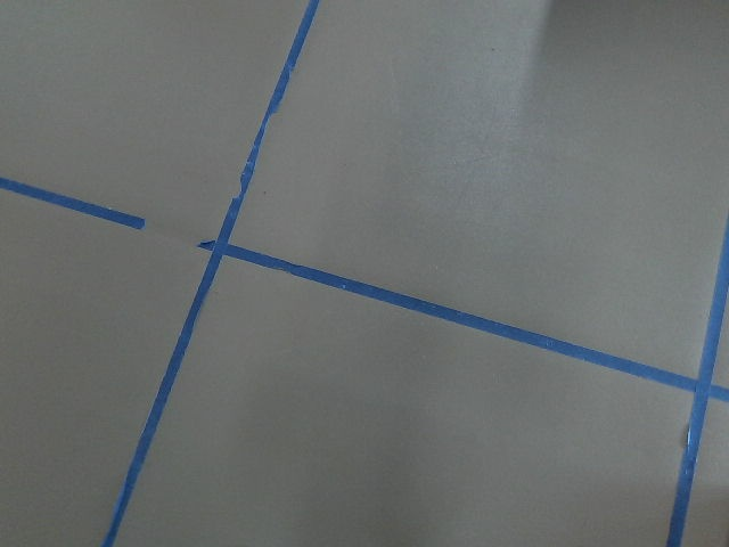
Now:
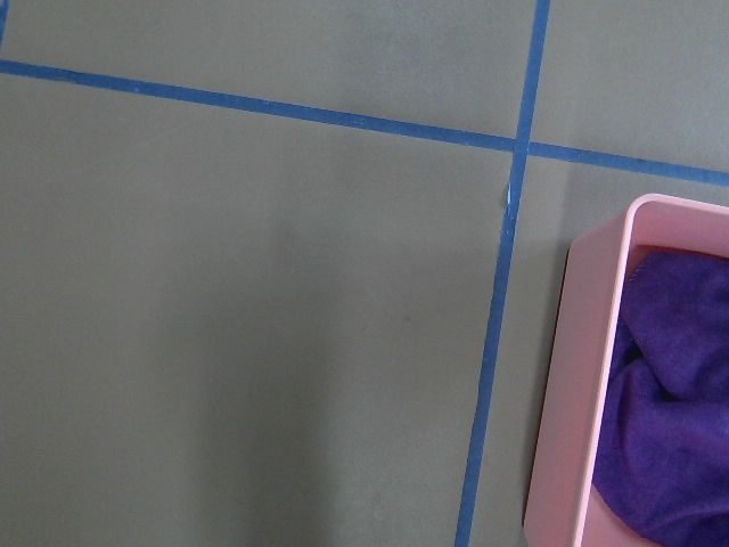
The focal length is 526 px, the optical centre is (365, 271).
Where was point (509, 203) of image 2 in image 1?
[689, 443]
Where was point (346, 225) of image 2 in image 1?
[526, 441]
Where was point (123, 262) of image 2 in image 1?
[311, 446]
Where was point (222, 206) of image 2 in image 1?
[409, 406]
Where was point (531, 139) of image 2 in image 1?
[713, 382]
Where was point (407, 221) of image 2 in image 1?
[586, 447]
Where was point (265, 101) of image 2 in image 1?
[459, 312]
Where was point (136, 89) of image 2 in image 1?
[343, 286]
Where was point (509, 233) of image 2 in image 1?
[688, 473]
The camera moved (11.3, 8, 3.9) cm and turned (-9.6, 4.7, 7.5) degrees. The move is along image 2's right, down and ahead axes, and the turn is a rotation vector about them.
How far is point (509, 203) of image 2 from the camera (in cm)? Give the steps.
In image 1: (689, 443)
Lens distortion: small
Without the rotation = (689, 443) rotated by (9.6, -4.7, -7.5) degrees = (636, 307)
Shift in x = 636 - 509 = 127 px
Pixels from centre = 636 - 365 = 271 px
Depth = (focal length * move right - pixels from centre * move ahead) / shift = (526 * 11.3 - 271 * 3.9) / 127 = (5943.8 - 1056.9) / 127 = 4886.9 / 127 = 38.5 cm
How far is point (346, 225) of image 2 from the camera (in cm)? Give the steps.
In image 1: (526, 441)
Lens distortion: small
Without the rotation = (526, 441) rotated by (9.6, -4.7, -7.5) degrees = (489, 327)
Shift in x = 489 - 346 = 143 px
Pixels from centre = 489 - 365 = 124 px
Depth = (focal length * move right - pixels from centre * move ahead) / shift = (526 * 11.3 - 124 * 3.9) / 143 = (5943.8 - 483.6) / 143 = 5460.2 / 143 = 38.2 cm
